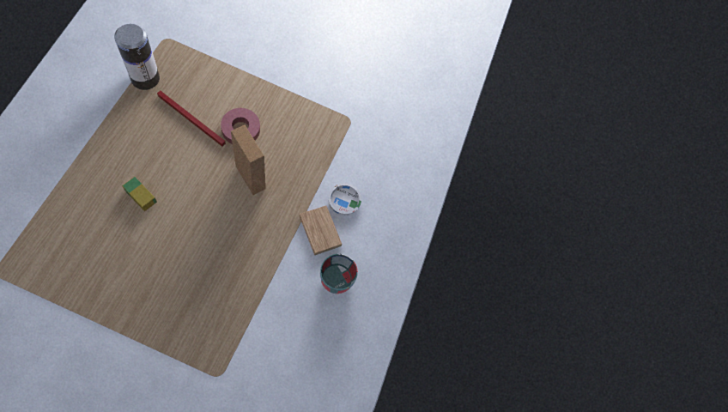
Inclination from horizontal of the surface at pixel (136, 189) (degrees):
0°
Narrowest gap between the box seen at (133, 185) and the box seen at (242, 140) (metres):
0.151 metres
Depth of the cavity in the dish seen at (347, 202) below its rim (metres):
0.010 metres
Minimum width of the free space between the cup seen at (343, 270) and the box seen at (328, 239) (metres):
0.026 metres
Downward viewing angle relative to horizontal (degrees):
66°
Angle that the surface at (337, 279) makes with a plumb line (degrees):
90°
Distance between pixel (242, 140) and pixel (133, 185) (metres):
0.223 metres
